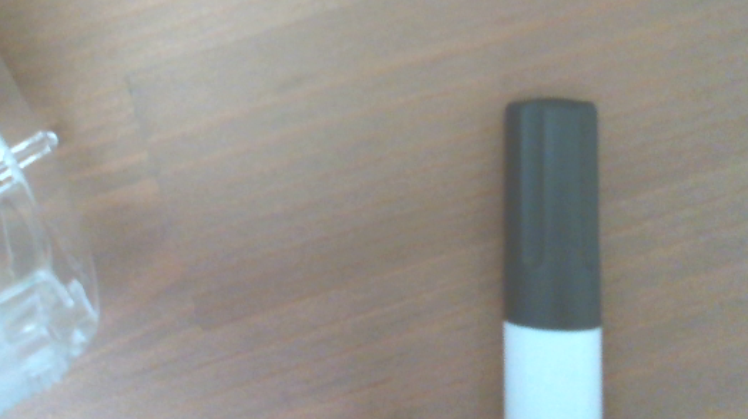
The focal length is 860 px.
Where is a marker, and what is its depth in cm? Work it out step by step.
Location: (554, 402)
Edge pixels: (504, 268), (598, 268)
Apparent size = 598 - 504 = 94 px
Physical size ≈ 1.4 cm
Depth = focal length × physical size / apparent size = 860 × 1.4 / 94 = 12.8 cm
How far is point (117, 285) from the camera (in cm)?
14.5
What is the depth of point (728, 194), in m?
0.15
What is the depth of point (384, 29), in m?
0.15
